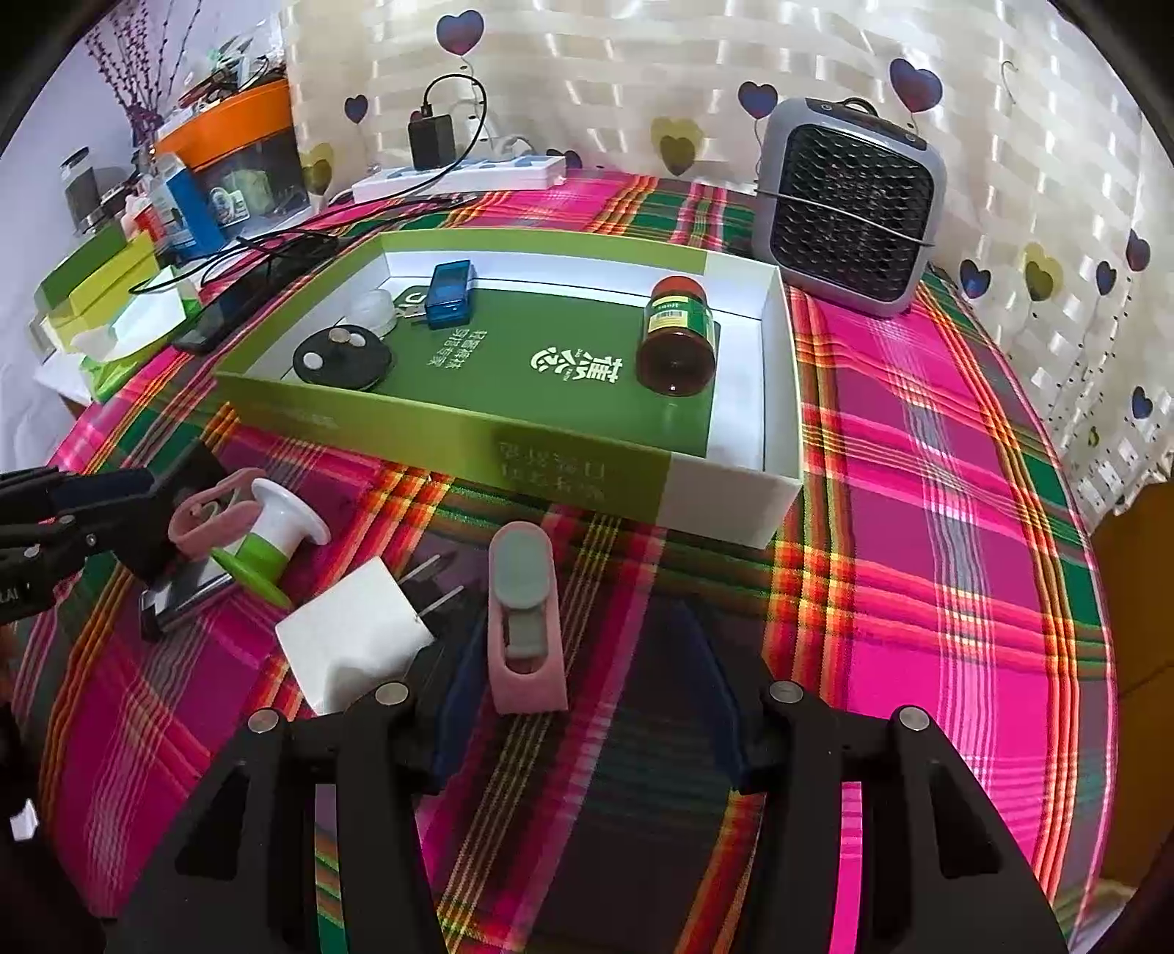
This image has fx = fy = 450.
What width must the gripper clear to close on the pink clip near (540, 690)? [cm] 1.7 cm
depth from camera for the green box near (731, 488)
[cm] 11.9 cm
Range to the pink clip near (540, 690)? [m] 0.101 m
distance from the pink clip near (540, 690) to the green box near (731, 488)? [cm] 7.3 cm
